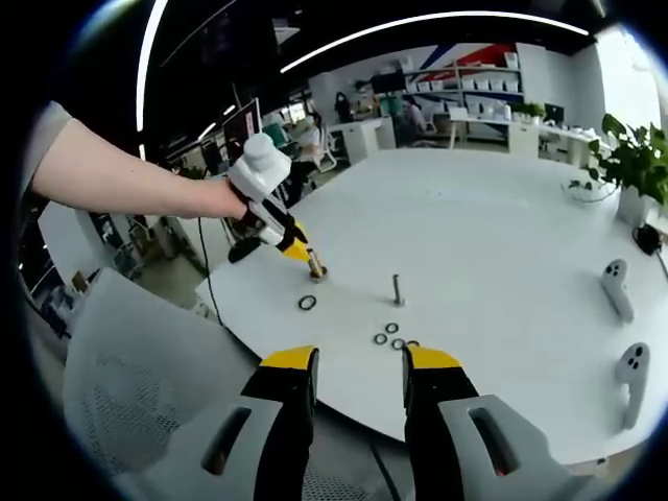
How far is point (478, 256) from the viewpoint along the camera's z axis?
1.169 feet

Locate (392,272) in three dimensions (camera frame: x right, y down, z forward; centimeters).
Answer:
(7.4, 3.7, 38.3)

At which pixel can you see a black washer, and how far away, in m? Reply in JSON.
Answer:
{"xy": [306, 303], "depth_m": 0.375}

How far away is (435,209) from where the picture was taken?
1.711 feet

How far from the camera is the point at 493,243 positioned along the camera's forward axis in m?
0.371

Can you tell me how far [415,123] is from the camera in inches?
136.05

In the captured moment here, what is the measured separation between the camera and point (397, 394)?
8.52 inches

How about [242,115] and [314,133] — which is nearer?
[242,115]

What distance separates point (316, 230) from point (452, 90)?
200.12 inches

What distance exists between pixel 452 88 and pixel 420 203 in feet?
16.184

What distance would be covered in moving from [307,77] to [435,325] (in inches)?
232.39

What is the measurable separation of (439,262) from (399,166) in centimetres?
62.5

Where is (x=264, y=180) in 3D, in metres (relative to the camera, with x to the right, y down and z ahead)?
(-0.112, -0.093, 0.261)

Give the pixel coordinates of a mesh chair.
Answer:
(136, 386)

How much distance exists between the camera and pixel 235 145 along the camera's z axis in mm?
775

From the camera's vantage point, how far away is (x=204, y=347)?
0.285m

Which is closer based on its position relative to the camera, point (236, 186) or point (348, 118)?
point (236, 186)

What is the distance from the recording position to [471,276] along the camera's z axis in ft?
1.074

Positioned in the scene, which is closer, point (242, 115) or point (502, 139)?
point (242, 115)

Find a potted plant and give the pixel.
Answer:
(635, 157)
